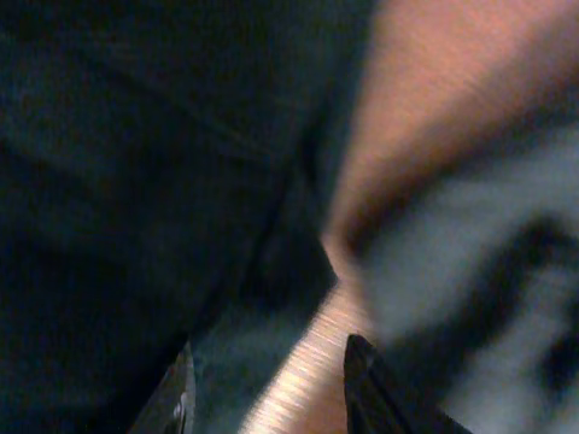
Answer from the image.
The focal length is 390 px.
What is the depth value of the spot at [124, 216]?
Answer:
108mm
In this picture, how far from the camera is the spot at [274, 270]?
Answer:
117mm
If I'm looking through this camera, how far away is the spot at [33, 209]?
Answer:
102mm
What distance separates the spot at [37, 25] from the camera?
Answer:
98mm
